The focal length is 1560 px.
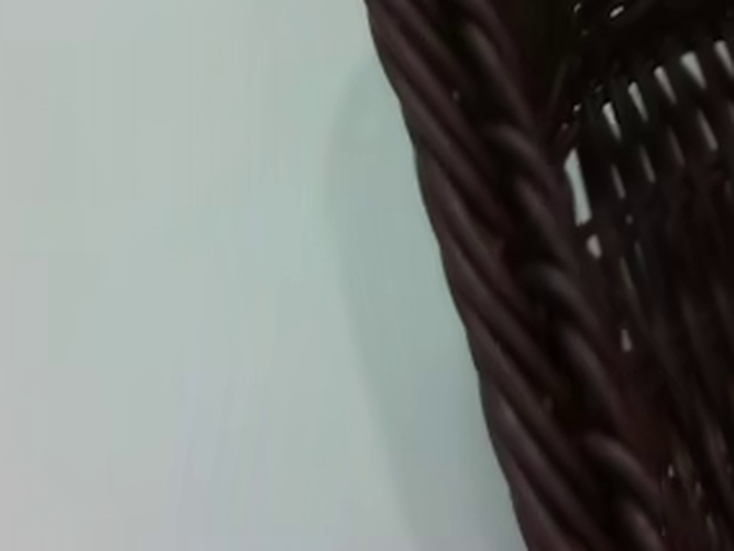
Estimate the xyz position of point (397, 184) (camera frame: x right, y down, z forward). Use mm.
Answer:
(8, -22, 383)

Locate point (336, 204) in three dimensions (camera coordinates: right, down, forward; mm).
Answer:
(-8, -17, 385)

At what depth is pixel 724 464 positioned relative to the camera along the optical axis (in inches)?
13.51

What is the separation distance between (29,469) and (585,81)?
0.163 meters

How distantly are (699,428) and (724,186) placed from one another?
55 millimetres

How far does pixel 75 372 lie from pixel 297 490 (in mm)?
64

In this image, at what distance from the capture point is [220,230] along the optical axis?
1.274 ft

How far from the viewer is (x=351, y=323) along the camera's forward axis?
37.6 centimetres

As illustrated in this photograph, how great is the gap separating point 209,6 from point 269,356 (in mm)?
96

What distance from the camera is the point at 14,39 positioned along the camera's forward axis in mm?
418

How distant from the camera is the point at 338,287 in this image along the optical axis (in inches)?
14.93

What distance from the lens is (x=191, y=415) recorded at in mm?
376

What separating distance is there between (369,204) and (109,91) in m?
0.078

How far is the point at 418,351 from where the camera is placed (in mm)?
371

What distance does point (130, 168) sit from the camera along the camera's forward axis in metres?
0.398

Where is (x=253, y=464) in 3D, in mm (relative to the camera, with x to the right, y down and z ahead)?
(-27, 44, 370)

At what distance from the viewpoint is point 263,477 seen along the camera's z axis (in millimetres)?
369
